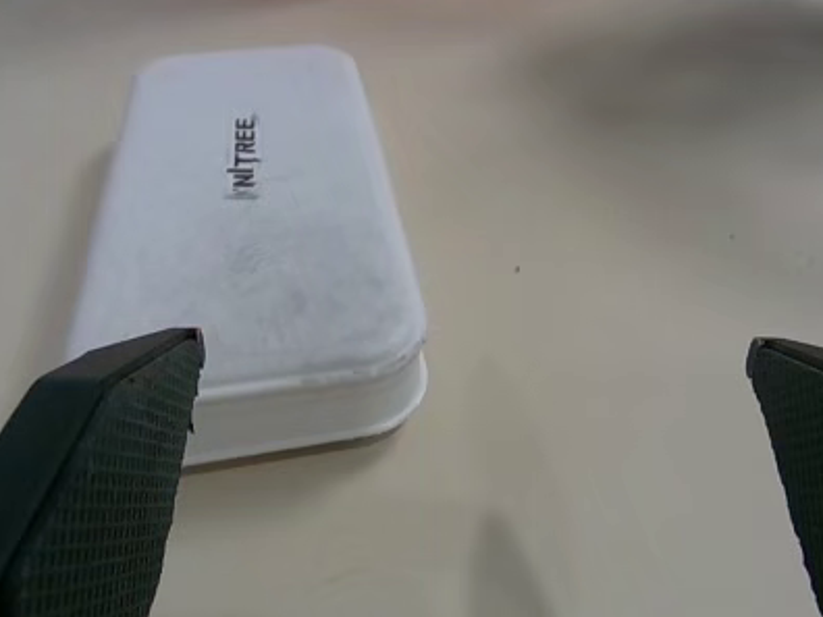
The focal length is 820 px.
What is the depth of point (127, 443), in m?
0.077
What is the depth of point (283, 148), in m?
0.215
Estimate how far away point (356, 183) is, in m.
0.201
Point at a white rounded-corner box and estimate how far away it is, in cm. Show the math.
Pixel: (246, 219)
Edges: (84, 276), (400, 226)
Span in pixels = sqrt((400 - 84)^2 + (276 - 226)^2) = 320 px
Real span ≈ 7.1 cm
Depth = focal length * real span / span in pixels = 820 * 7.1 / 320 = 18.2 cm
